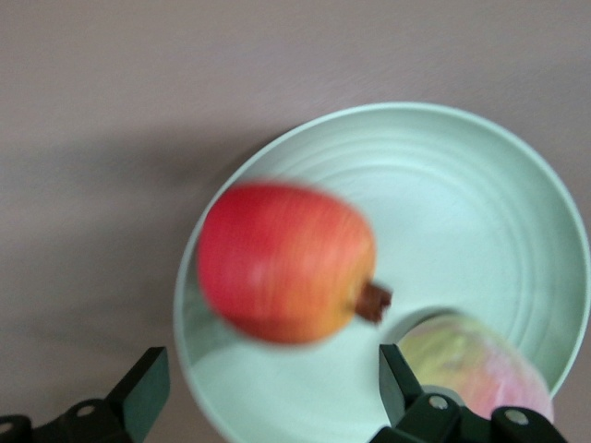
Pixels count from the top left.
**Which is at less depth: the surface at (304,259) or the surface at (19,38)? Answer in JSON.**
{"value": "surface at (304,259)"}

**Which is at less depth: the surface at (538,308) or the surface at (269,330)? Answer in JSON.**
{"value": "surface at (269,330)"}

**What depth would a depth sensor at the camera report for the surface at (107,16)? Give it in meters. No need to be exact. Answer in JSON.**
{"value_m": 0.17}

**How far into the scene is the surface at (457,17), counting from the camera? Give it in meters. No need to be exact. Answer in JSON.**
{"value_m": 0.18}

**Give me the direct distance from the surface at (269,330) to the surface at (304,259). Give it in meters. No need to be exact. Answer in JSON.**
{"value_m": 0.04}

